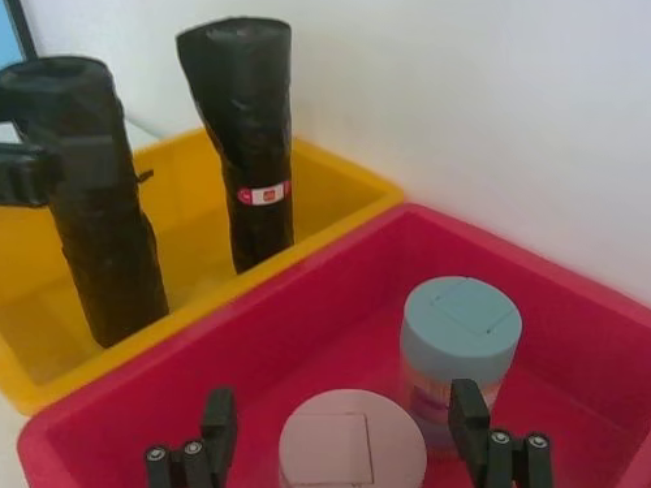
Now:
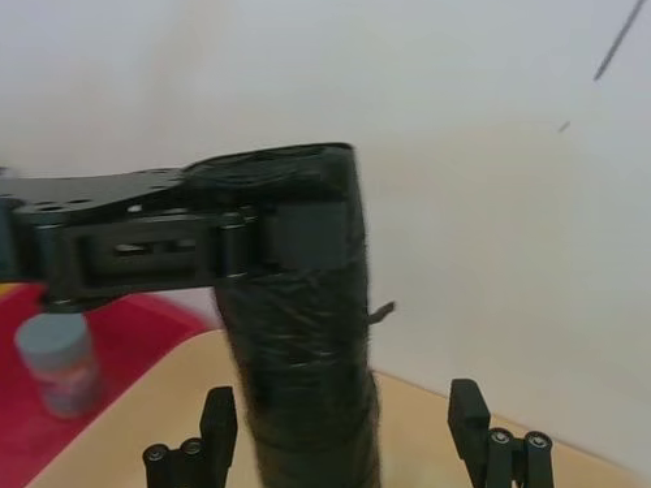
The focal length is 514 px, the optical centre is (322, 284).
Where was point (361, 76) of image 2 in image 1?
out of view
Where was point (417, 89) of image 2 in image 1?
out of view
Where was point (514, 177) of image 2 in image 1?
out of view
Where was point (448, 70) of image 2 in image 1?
out of view
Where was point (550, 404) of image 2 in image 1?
out of view
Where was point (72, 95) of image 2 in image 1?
out of view
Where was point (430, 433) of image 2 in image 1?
out of view
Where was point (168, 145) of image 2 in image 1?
out of view
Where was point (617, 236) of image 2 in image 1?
out of view
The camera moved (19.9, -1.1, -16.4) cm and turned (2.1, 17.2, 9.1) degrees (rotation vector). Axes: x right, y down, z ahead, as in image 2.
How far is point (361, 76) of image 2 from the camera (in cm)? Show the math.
In image 1: out of view, so can't triangulate
Estimated depth ≈ 27.9 cm
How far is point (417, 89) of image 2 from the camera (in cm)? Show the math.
In image 1: out of view, so can't triangulate
Estimated depth ≈ 26.8 cm
